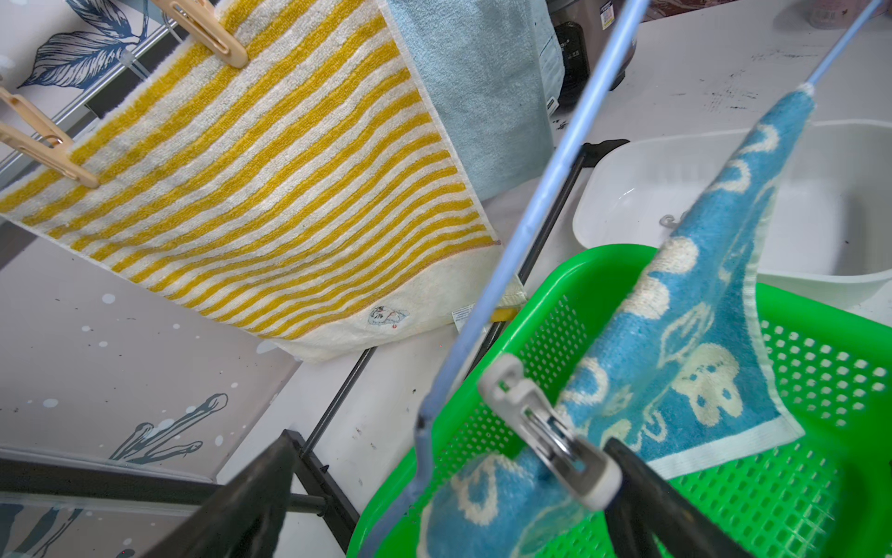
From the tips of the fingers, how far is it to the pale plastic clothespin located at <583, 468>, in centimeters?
3.9

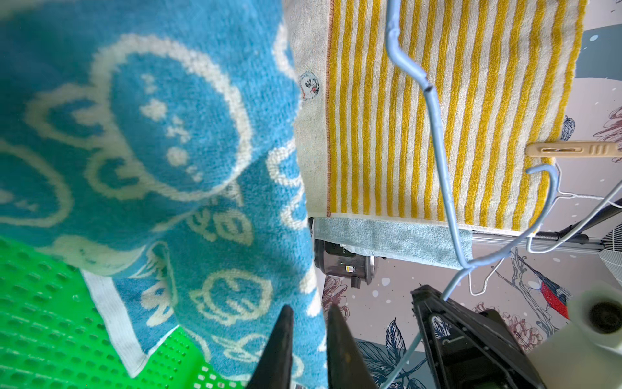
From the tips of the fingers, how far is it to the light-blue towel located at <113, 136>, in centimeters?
9.5

